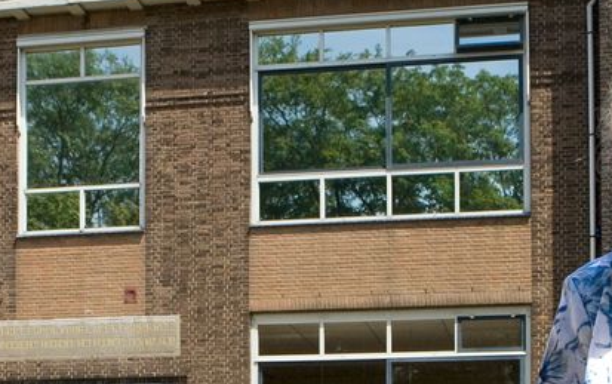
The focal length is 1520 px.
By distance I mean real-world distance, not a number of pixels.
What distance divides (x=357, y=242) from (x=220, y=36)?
3.57m

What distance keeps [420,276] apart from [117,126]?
16.2 ft

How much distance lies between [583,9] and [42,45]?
7686mm

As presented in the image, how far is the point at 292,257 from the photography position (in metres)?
20.8

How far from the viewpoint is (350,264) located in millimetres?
20565

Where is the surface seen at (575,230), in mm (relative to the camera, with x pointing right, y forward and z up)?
(3576, 20202, -513)

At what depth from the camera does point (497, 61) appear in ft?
68.5

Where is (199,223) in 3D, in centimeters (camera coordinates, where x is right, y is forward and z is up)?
(-148, 2114, -43)

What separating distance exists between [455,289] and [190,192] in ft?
13.0

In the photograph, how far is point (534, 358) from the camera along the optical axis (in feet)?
65.7

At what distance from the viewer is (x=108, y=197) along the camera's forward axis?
853 inches

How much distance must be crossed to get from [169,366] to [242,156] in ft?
10.1

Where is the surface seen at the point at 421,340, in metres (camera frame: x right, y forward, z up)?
(1.56, 20.42, -2.00)

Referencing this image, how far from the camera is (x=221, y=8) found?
21620mm

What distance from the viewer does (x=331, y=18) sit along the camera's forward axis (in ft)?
69.9

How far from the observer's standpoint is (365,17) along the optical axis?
21.2m

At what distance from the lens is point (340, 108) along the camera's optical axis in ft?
69.7

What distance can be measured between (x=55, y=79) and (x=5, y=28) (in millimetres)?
1056
